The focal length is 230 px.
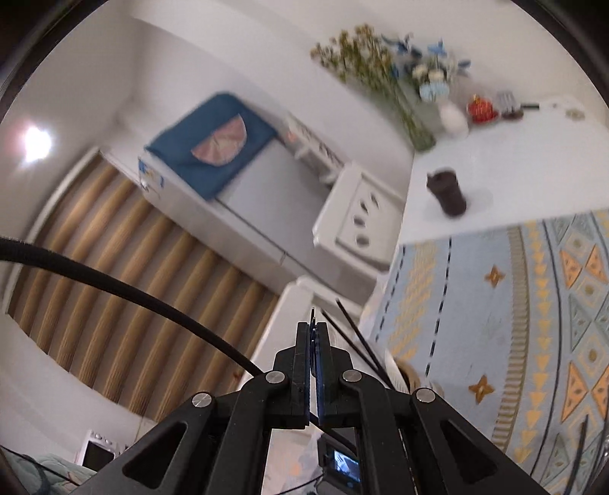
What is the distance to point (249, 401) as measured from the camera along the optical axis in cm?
6.5

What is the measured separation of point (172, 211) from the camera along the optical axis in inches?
42.49

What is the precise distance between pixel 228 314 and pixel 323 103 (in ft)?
4.468

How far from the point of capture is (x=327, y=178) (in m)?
1.029

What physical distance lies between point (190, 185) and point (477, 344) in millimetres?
1001

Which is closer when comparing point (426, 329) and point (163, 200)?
point (426, 329)

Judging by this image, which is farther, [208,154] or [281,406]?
[208,154]

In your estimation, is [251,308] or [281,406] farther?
[251,308]

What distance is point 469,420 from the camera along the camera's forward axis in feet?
0.742

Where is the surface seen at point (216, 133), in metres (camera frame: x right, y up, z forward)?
(-0.392, 0.604, 0.860)

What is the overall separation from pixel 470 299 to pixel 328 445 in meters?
0.337

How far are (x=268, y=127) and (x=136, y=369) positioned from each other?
162.4 centimetres

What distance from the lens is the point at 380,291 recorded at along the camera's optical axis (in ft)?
1.772

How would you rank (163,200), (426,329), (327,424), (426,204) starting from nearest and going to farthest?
(327,424) → (426,329) → (426,204) → (163,200)

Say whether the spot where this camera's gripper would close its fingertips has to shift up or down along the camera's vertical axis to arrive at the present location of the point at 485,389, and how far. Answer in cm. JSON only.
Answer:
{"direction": "down", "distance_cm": 14.1}

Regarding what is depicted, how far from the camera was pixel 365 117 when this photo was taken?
2.172 ft

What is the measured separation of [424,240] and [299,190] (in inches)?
29.65

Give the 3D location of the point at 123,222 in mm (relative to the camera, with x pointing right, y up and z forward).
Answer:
(-1178, 302, 1161)

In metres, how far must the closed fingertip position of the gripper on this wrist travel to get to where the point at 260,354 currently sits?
0.362

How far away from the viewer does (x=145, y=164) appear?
2.444 ft

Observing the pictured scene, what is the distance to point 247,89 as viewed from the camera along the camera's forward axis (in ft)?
2.849

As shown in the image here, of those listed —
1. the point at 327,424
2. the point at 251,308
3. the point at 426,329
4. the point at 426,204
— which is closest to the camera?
the point at 327,424

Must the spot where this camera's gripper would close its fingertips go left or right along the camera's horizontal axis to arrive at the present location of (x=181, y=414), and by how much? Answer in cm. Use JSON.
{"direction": "left", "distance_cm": 4.0}

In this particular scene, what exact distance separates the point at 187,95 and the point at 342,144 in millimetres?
988

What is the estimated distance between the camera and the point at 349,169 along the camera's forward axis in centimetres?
73.2

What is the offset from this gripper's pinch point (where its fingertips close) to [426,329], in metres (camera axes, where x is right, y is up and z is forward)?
(0.223, -0.074, 0.258)

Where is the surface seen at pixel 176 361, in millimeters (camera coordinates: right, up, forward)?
(-838, -595, 1275)
